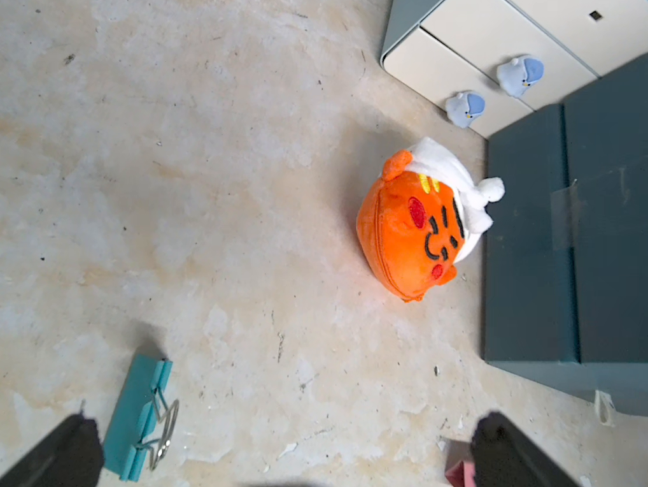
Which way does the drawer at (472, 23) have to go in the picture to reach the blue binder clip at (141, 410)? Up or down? down
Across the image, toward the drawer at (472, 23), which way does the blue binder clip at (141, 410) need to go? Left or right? right
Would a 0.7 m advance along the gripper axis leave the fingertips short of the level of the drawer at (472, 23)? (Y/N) N
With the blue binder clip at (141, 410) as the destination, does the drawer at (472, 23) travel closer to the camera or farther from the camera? closer
